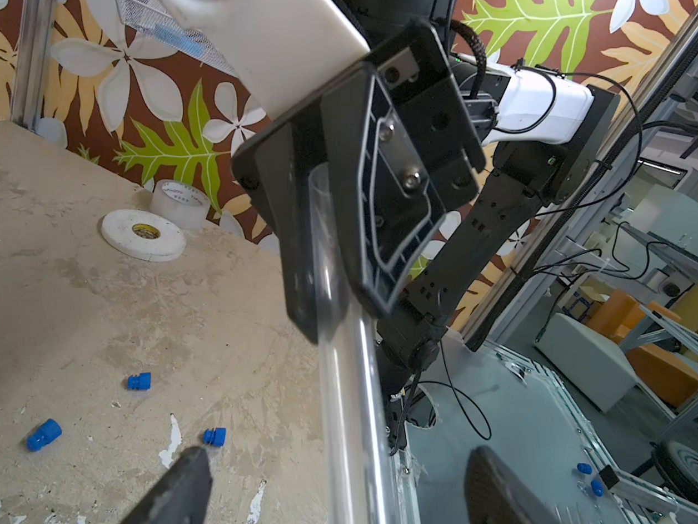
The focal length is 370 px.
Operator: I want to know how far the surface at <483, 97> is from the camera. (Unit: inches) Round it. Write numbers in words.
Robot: Eleven inches
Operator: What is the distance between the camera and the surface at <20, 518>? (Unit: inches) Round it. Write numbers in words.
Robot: Ten inches
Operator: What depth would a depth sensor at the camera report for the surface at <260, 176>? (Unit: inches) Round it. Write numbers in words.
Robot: Six inches
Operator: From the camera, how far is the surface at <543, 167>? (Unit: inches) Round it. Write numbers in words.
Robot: Seventeen inches
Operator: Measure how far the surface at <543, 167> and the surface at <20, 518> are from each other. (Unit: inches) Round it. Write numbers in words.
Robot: Twenty-two inches
